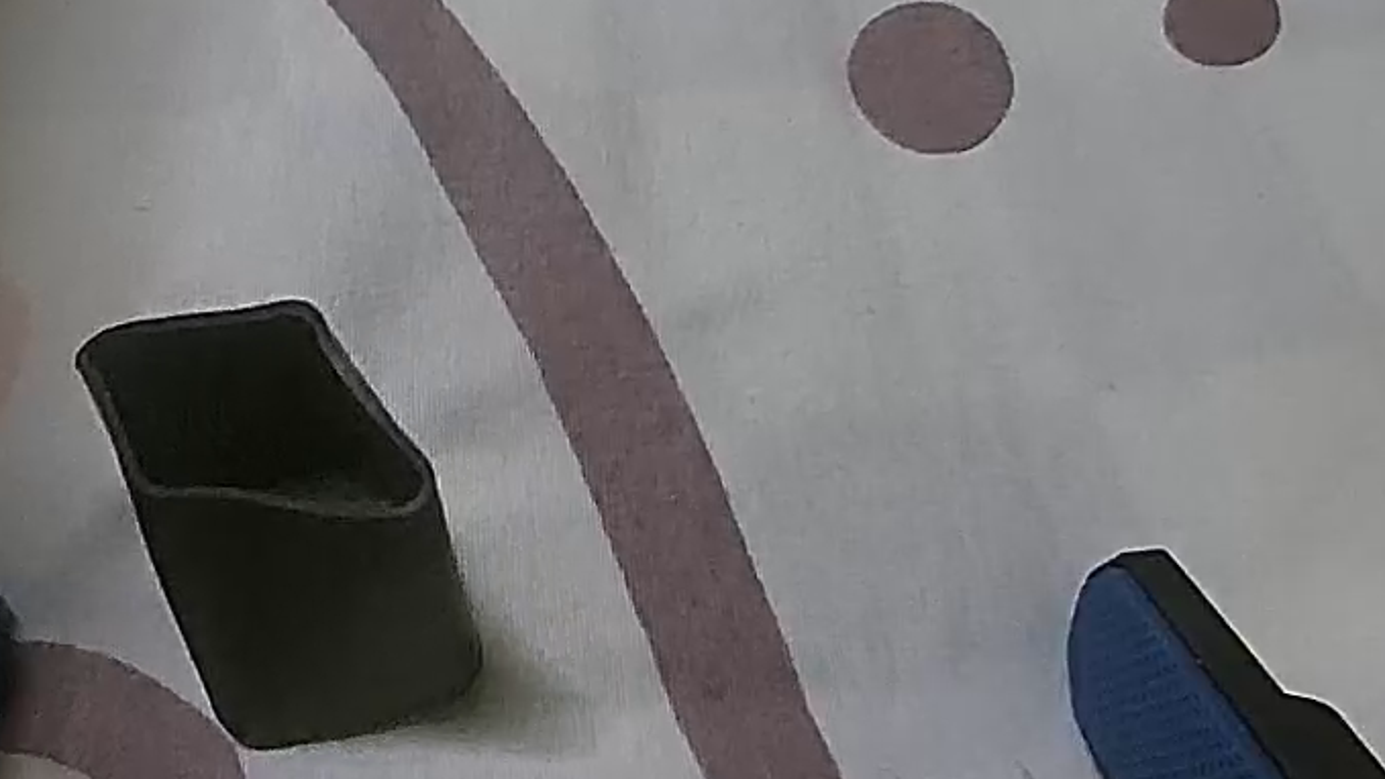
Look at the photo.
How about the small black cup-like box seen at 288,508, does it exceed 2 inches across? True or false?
false
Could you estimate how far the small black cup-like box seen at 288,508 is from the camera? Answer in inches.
3.3 inches
